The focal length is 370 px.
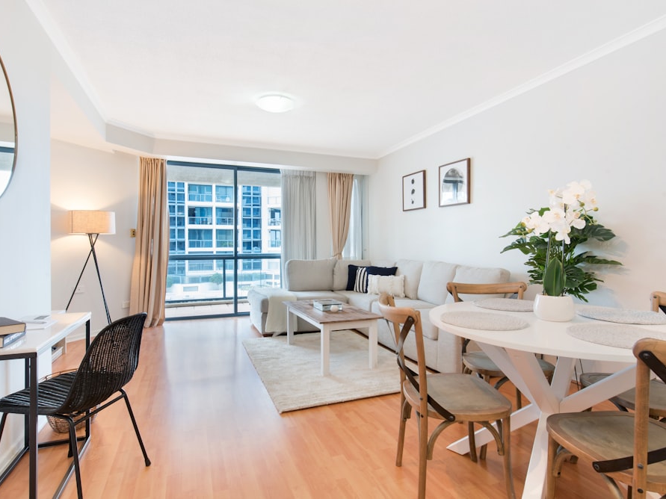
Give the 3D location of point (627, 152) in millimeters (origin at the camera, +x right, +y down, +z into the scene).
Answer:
(2079, -684, 2604)

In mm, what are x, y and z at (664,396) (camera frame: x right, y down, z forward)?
(1424, 632, 1587)

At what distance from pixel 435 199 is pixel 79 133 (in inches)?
161

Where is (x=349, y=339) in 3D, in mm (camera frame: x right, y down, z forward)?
(193, 1070, 4346)

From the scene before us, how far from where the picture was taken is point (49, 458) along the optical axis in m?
1.98

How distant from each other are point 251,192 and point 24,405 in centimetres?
458

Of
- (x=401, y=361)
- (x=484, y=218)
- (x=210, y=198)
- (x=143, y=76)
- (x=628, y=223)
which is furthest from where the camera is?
(x=210, y=198)

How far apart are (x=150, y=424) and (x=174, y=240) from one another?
11.5 feet

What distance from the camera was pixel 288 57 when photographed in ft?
9.17

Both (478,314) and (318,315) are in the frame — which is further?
(318,315)

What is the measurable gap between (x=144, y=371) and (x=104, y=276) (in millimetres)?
2083

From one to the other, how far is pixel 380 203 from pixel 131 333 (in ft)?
15.3

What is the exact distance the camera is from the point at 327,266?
5.45m

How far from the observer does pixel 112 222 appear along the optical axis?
14.1 ft

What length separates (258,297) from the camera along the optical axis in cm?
464

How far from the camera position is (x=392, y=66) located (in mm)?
2929

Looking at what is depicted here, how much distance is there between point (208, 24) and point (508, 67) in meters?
2.31

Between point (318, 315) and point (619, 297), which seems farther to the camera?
point (318, 315)

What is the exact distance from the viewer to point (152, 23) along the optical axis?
2.34 metres

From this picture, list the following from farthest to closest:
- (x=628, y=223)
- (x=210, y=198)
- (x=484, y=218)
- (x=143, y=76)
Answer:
(x=210, y=198)
(x=484, y=218)
(x=143, y=76)
(x=628, y=223)

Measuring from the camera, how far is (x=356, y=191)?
631 centimetres

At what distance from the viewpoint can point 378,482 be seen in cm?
177

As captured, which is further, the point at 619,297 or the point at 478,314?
the point at 619,297
